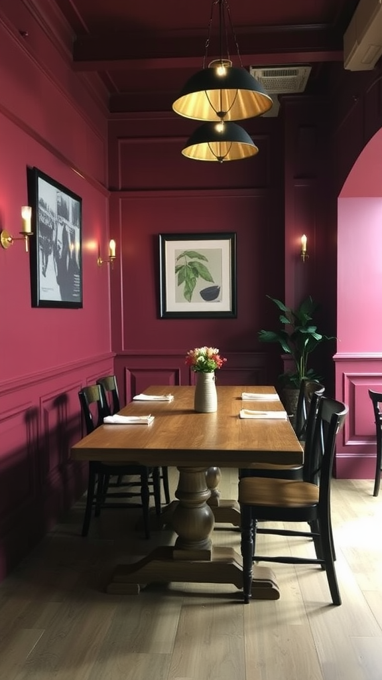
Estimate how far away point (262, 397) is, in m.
3.80
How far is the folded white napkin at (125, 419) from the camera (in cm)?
297.9
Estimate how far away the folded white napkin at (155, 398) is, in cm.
379.1
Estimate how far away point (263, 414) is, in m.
3.15
